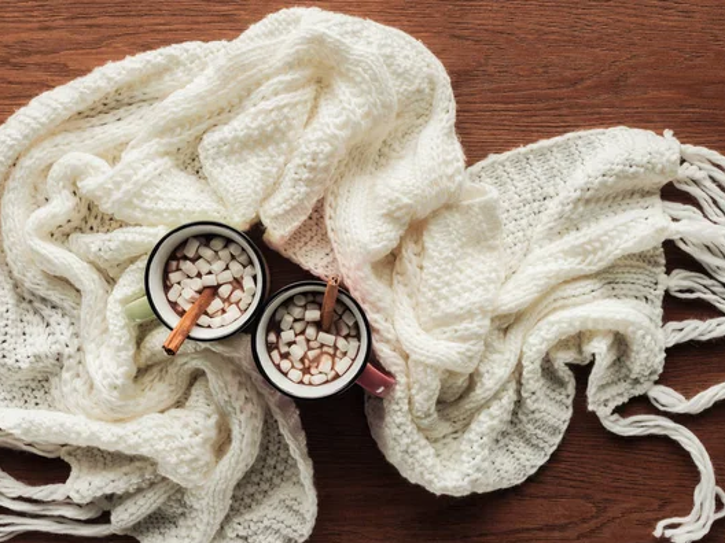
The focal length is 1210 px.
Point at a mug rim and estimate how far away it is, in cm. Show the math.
Location: (260, 279)
Endpoints: (147, 258), (265, 292)
Size in pixels = √((265 - 147)² + (292 - 258)²) = 123 px
Actual size ≈ 8.7 cm
Depth = focal length × actual size / size in pixels = 1210 × 8.7 / 123 = 85.6 cm
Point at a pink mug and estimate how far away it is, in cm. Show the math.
Location: (315, 347)
Endpoints: (261, 316), (392, 385)
Size in pixels = √((392 - 261)² + (385 - 316)²) = 148 px
Actual size ≈ 10.6 cm
Depth = focal length × actual size / size in pixels = 1210 × 10.6 / 148 = 86.7 cm
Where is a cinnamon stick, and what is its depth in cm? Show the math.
Location: (188, 321)
Endpoints: (166, 353), (213, 287)
Size in pixels = √((213 - 166)² + (353 - 287)²) = 81 px
Actual size ≈ 5.6 cm
Depth = focal length × actual size / size in pixels = 1210 × 5.6 / 81 = 83.7 cm
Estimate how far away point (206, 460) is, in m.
0.918
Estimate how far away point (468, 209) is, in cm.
91.7
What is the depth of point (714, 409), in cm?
97.1
